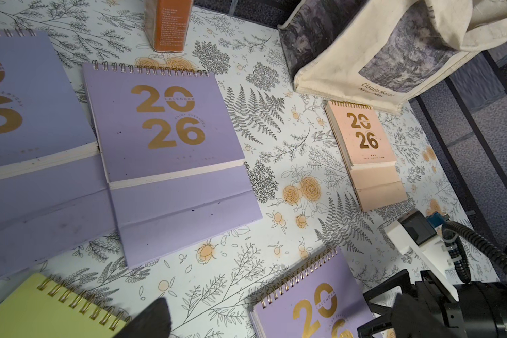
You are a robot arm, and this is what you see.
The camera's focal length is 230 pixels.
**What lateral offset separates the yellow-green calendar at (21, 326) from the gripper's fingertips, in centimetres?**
My estimate is 19.0 centimetres left.

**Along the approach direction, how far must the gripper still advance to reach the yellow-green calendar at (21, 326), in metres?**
0.041 metres in the pointing direction.

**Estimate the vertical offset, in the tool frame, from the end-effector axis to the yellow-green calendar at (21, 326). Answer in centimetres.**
It's 8.0 centimetres down in the gripper's frame.

